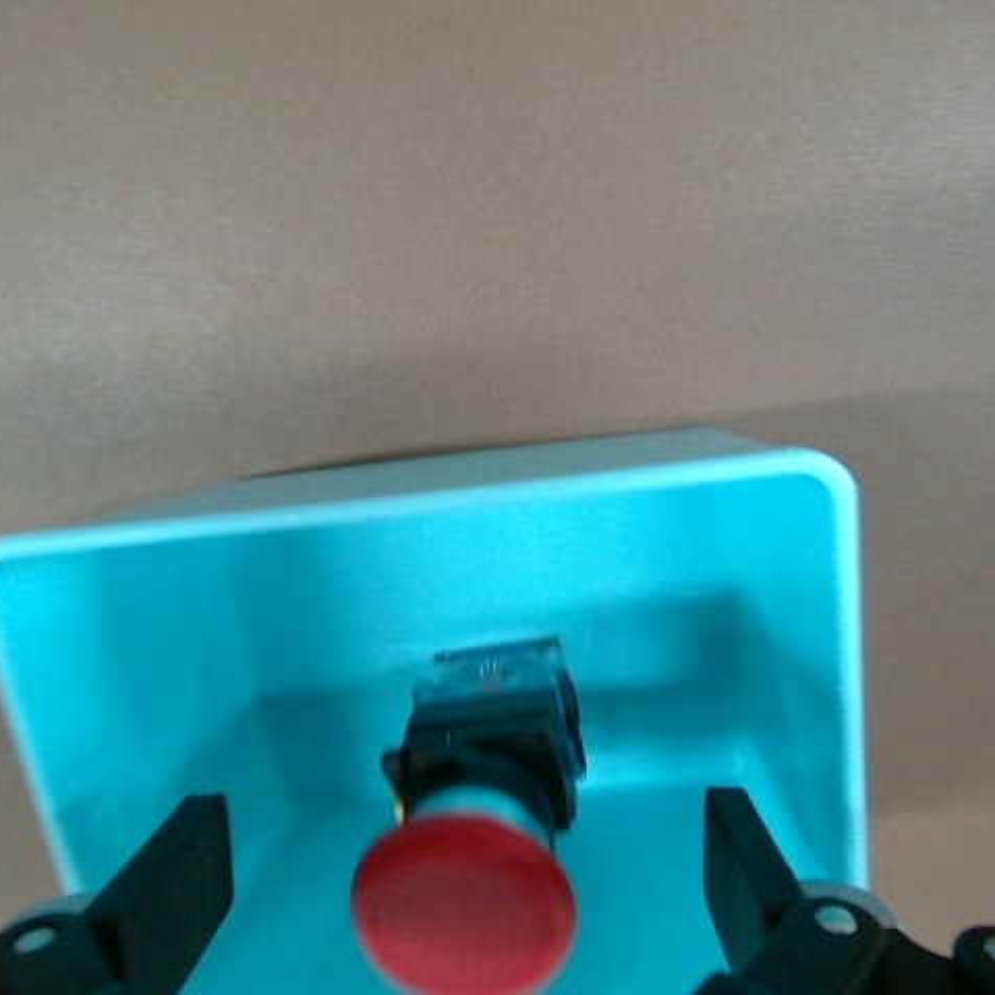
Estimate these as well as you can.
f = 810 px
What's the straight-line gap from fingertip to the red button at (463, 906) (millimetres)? About 35 mm straight-line.
